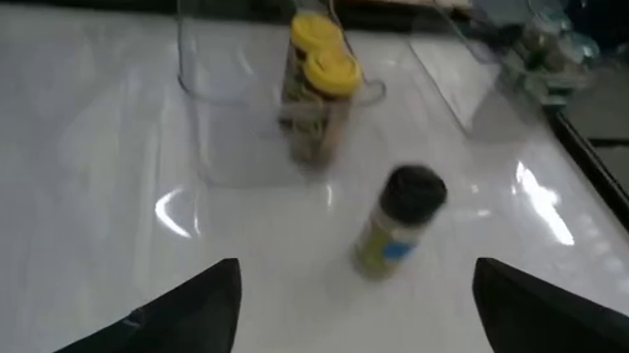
**fingertips to the black-lidded jar located at (399,220), forward component along the gripper's axis only?
A: 374 mm
B: 171 mm**
B

**Does the ray from the fingers go within 40 mm of the black-lidded jar located at (399,220)?
A: No
B: Yes**
A

